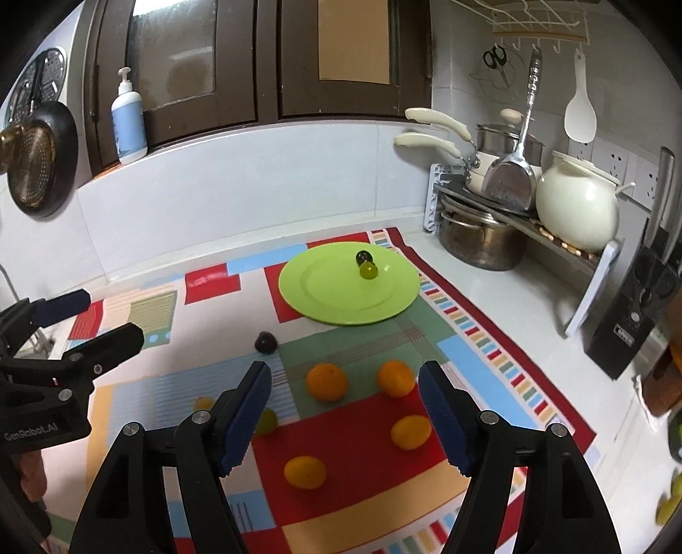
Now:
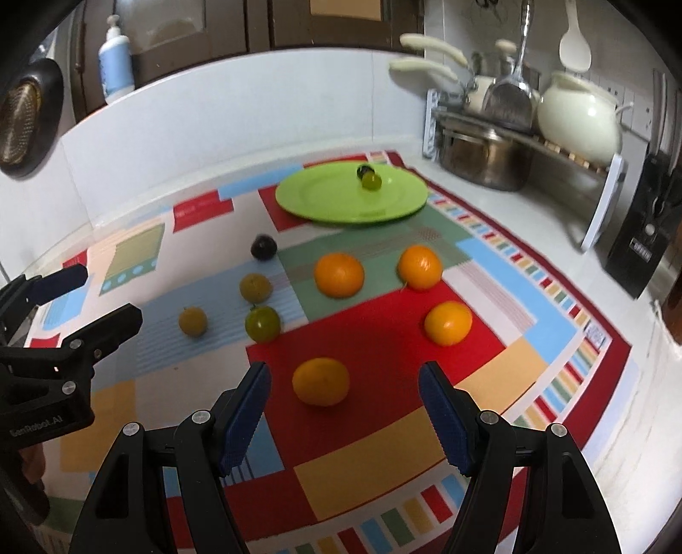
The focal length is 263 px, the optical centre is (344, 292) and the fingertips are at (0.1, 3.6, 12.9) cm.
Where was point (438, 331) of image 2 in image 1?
[401, 439]
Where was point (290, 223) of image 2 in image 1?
[290, 315]
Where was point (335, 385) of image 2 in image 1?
[315, 477]
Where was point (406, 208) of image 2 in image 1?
[396, 309]
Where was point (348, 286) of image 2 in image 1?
[333, 396]
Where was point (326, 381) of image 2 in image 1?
[308, 475]
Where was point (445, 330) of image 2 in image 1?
[407, 437]
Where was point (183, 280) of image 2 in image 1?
[193, 362]
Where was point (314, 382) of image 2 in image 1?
[300, 474]
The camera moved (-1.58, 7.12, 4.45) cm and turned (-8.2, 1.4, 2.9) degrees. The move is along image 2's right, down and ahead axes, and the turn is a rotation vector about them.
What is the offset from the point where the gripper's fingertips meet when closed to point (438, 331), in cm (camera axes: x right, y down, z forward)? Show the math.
In image 1: (401, 439)
Lens distortion: too large to triangulate
Depth ≈ 17.8 cm
Right of the camera ≈ 6.7 cm
Down from the camera ≈ 2.8 cm
Offset = (right, down, depth) − fingertips = (6.7, 2.8, 17.8) − (0.1, 3.6, 12.9) = (6.6, -0.8, 4.9) cm
Between the fingers? no
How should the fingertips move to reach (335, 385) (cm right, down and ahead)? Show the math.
In image 1: (315, 477)
Lens distortion: too large to triangulate
Depth ≈ 14.8 cm
Right of the camera ≈ -0.6 cm
Down from the camera ≈ 5.5 cm
Offset = (right, down, depth) − fingertips = (-0.6, 5.5, 14.8) − (0.1, 3.6, 12.9) = (-0.7, 1.9, 1.9) cm
Between the fingers? no
